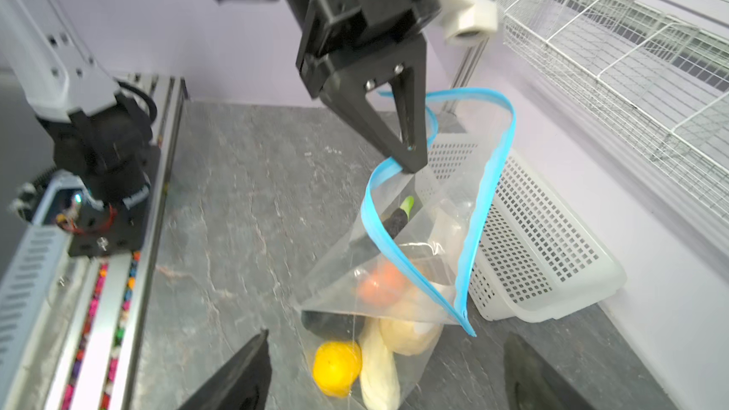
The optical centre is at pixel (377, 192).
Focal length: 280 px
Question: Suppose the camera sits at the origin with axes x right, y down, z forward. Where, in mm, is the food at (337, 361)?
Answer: (-53, 176, 311)

